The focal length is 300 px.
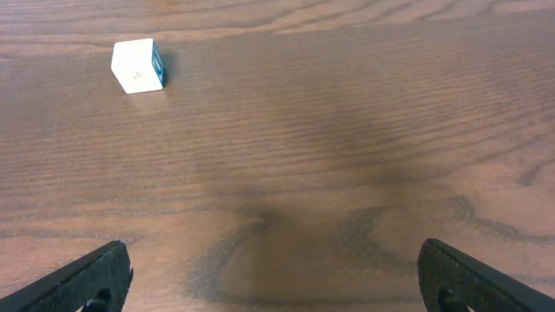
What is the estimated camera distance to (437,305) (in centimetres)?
8.2

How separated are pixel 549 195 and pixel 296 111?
0.595ft

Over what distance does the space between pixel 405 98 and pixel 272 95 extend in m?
0.109

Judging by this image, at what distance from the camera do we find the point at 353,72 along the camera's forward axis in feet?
0.845

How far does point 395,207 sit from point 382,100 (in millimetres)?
91

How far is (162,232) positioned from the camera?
188mm

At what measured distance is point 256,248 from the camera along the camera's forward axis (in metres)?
0.184

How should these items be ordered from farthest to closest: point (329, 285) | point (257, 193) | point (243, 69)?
point (243, 69) → point (257, 193) → point (329, 285)

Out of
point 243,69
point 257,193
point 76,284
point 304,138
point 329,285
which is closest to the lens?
point 76,284

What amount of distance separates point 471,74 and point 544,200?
0.379 feet

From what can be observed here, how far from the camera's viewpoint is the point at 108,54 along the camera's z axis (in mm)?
268

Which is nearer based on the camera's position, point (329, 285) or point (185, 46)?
point (329, 285)

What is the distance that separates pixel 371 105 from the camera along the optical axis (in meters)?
0.240

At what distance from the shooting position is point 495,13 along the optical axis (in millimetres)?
299

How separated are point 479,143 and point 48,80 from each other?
1.171ft

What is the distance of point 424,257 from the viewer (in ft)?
0.295

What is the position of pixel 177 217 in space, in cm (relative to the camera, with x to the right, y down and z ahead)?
(-6.5, 4.0, 19.3)

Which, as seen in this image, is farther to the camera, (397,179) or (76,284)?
(397,179)

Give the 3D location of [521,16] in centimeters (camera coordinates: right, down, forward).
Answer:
(24.2, -13.9, 29.7)

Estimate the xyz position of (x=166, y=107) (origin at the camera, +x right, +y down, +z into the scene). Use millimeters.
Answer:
(-90, -39, 238)

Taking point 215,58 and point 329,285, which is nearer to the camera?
point 329,285

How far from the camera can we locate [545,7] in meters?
0.303

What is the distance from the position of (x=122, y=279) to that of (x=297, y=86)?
0.643 ft
